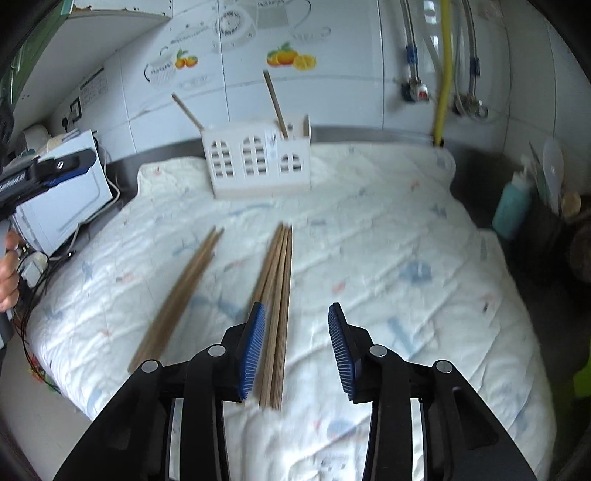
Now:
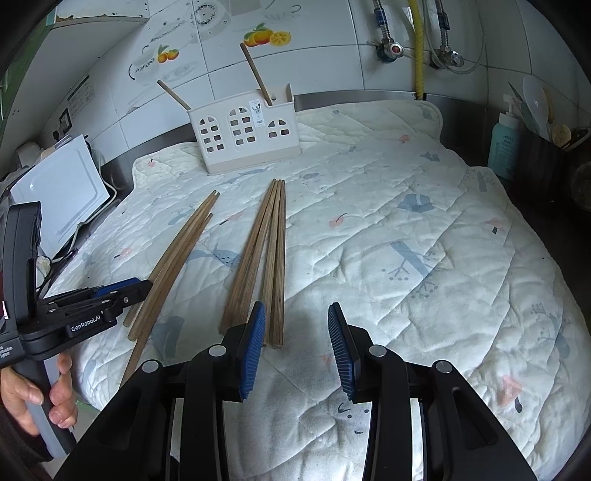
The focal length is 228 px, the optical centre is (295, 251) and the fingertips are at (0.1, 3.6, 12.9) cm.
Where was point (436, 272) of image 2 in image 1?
[421, 353]
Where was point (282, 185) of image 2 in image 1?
[289, 234]
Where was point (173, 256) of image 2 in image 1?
[175, 296]
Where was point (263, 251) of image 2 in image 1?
[267, 310]
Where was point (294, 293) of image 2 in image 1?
[294, 360]
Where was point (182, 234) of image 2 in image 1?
[186, 273]
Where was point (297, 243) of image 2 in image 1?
[300, 307]
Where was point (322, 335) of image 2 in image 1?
[315, 402]
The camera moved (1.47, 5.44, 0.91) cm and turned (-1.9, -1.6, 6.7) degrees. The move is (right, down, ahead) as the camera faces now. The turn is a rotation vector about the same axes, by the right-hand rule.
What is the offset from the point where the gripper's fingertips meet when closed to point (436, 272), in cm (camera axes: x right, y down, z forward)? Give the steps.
Match in image 1: (421, 353)
Lens distortion: too large to triangulate
Depth ≈ 15.6 cm
Right of the camera ≈ 11.2 cm
Down from the camera ≈ 1.6 cm
Offset = (right, down, depth) - fingertips = (11.2, 1.6, 15.6) - (0.1, 3.6, 12.9) = (11.1, -2.0, 2.7) cm
Is that point where the fingertips would close? no
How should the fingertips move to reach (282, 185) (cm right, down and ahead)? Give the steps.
Match in image 1: (289, 234)
Lens distortion: small
Without the rotation = (289, 234) rotated by (1.9, 1.6, -6.7) degrees = (293, 227)
Parallax in y = 227 - 185 = 42 px
Pixels from centre = 227 - 251 = -24 px
Depth = (focal length · move down - pixels from centre · move ahead) / parallax = (228 · 5.44 - (-24) · 0.91) / 42 = (1240.32 - (-21.84)) / 42 = 1262.16 / 42 = 30.1 cm
Right of the camera ≈ -1.7 cm
Down from the camera ≈ -9.0 cm
Offset = (right, down, depth) - fingertips = (-1.7, -9.0, 30.1) - (0.1, 3.6, 12.9) = (-1.8, -12.6, 17.2) cm
Is that point where the fingertips would close? no
